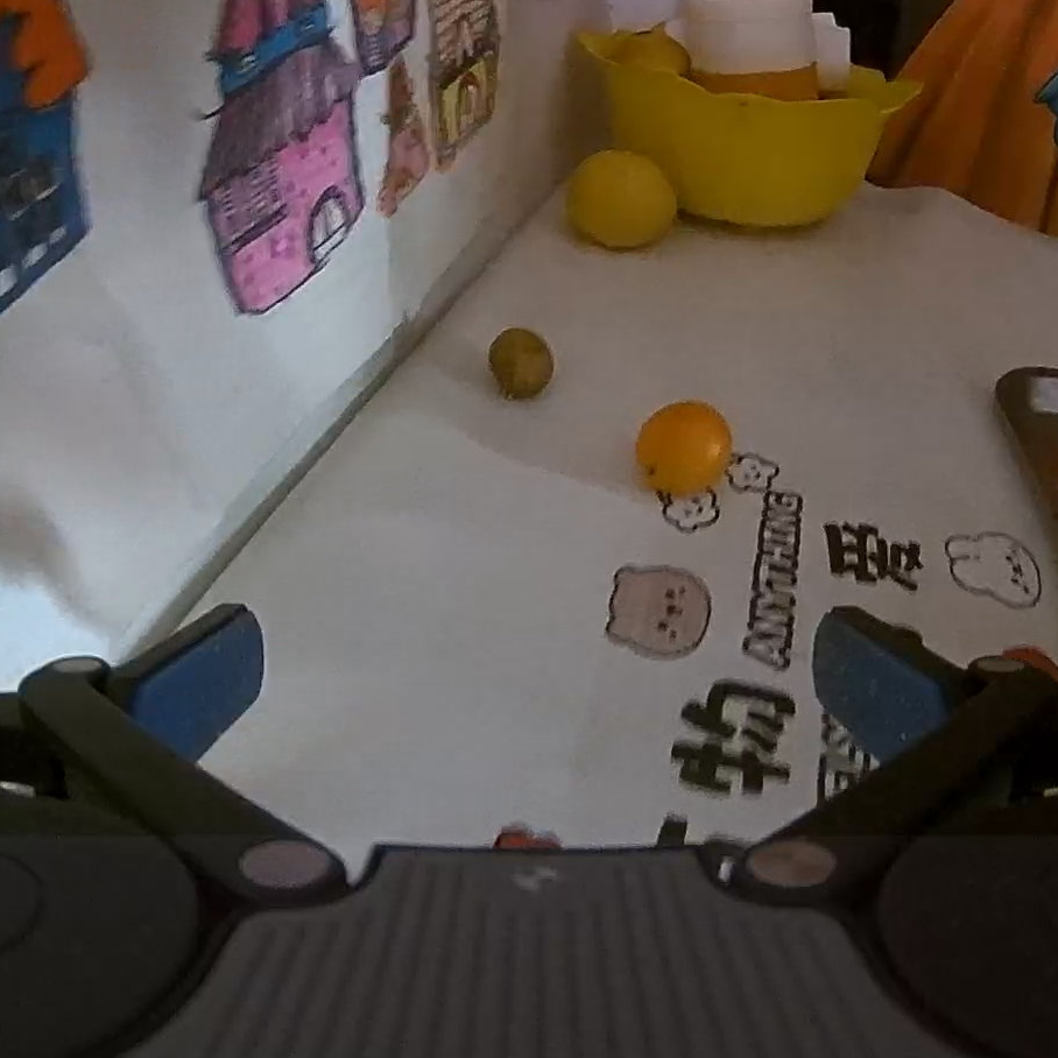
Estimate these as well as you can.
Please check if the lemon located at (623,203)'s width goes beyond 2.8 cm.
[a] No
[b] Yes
b
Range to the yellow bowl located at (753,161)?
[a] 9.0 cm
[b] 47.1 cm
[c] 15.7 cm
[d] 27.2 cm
b
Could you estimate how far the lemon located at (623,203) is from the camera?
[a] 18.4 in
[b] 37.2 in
a
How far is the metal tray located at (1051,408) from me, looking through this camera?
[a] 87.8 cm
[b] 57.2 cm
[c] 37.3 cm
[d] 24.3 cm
c
